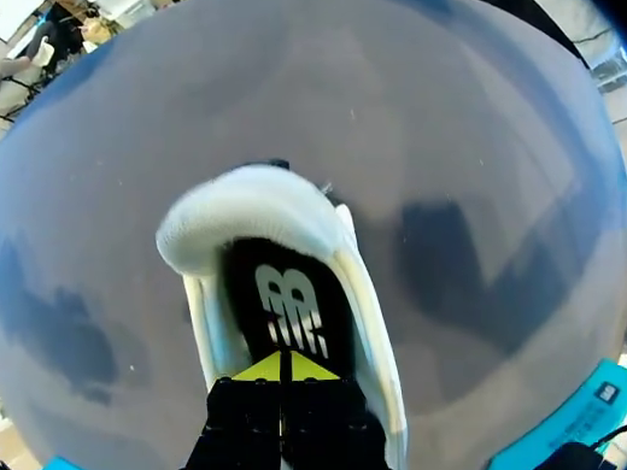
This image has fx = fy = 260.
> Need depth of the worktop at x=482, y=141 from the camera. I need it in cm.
18.0 cm from the camera.
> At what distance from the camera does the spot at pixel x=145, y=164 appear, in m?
Close to 0.169 m.
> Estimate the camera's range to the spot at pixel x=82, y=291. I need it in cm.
Looks like 16.2 cm.
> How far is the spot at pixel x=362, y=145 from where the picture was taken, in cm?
Roughly 17.5 cm from the viewpoint.
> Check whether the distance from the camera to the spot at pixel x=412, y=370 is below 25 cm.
Yes
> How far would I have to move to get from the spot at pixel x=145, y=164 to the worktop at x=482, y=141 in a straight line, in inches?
Roughly 11.3 in in a straight line.
